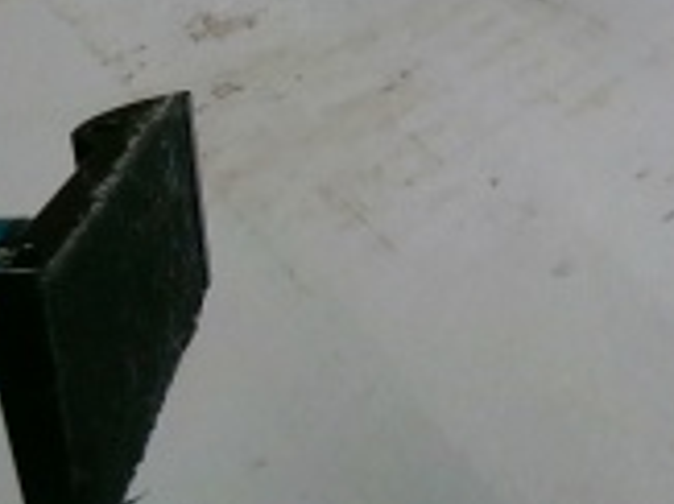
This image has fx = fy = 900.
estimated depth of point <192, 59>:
269 millimetres.
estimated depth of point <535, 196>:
221 millimetres.
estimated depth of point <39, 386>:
78 millimetres.
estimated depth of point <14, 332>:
77 millimetres.
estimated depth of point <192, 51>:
272 millimetres.
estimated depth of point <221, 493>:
181 millimetres.
